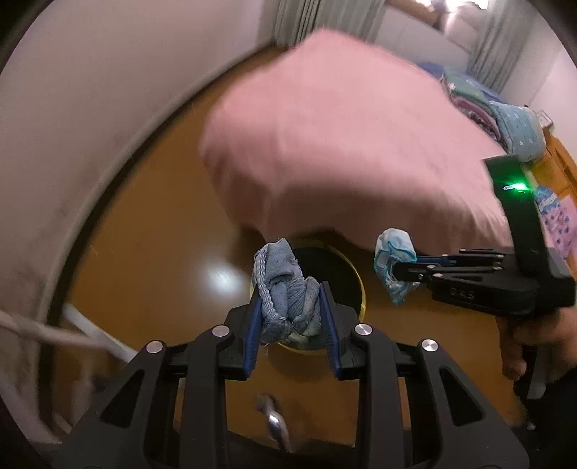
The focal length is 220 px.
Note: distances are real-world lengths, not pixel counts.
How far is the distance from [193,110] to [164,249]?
836mm

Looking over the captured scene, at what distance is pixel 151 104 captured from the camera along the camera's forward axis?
0.756 meters

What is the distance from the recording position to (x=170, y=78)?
0.784 m

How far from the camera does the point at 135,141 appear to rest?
76.9 centimetres

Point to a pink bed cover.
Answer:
(343, 137)

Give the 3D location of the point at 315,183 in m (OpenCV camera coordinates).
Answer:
(0.045, -0.092, 0.371)

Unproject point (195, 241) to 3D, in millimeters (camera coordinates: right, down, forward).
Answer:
(-305, 12, 687)

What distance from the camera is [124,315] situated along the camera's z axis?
53.3 centimetres

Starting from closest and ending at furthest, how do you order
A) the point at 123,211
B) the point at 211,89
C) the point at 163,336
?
the point at 163,336 → the point at 123,211 → the point at 211,89

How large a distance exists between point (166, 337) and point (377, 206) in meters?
0.634

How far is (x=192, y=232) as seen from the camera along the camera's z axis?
700mm

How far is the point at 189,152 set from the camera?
868mm

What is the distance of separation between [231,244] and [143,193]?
1.425 feet

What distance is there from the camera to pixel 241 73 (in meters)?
1.293

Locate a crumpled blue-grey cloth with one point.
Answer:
(285, 292)

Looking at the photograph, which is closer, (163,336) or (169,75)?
(163,336)

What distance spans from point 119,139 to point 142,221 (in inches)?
15.79

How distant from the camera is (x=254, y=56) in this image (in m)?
1.486

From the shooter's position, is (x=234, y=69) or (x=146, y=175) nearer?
(x=146, y=175)
